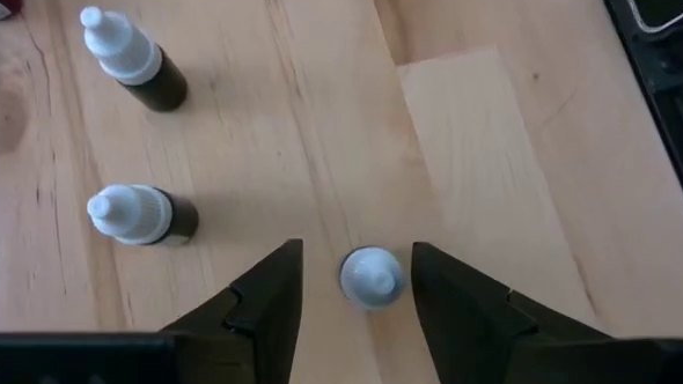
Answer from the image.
The small bottle near column 138, row 214: lateral and vertical shift needed to align the TCP in centimetres? Round it. Positive means left and up.
(6, 2)
How far into the scene is the small bottle near column 138, row 214, counting from the camera in centimetres? Round it.
10
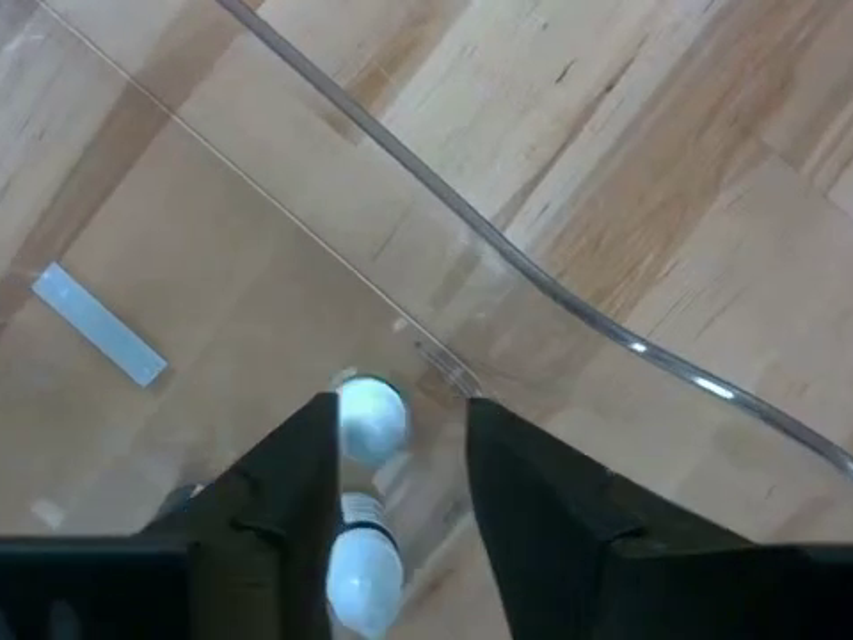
The small bottle near column 366, row 568: lateral and vertical shift needed to align the TCP in centimetres? Round it. Positive means left and up.
(1, -4)
How far into the scene is the small bottle near column 366, row 568, counting from the camera in centimetres? Round it.
13
